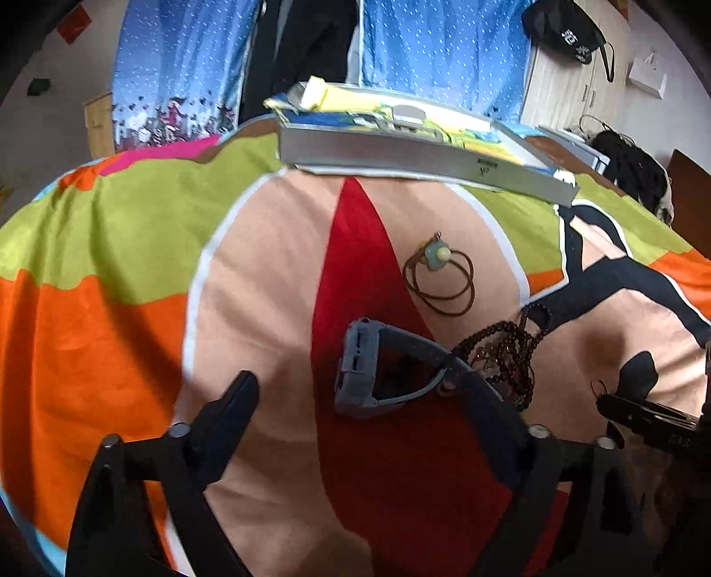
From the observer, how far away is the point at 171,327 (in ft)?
0.48

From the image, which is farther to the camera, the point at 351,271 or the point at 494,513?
the point at 351,271

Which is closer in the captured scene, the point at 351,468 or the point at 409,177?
the point at 351,468

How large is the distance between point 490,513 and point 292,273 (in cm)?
18.6

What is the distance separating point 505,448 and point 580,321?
22.7 cm

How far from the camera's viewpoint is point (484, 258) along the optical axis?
219mm

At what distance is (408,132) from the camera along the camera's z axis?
0.21 meters

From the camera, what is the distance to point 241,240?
169mm

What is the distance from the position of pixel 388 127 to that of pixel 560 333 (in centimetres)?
24.5

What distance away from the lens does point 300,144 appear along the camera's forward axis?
0.598 ft

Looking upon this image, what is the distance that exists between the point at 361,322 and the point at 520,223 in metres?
0.20

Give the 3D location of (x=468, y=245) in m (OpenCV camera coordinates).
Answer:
(0.097, -0.047, 0.221)

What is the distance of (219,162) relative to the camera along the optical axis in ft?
0.76

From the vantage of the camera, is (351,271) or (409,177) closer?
(351,271)

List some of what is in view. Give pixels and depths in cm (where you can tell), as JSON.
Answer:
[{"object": "watch", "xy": [378, 369]}, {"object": "box", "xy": [413, 153], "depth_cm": 19.9}, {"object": "pendant", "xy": [437, 254], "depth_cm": 19.7}]

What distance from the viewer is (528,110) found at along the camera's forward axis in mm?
784

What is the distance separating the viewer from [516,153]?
0.34 m

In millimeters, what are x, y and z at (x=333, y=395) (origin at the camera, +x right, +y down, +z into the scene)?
(-14, 56, 151)
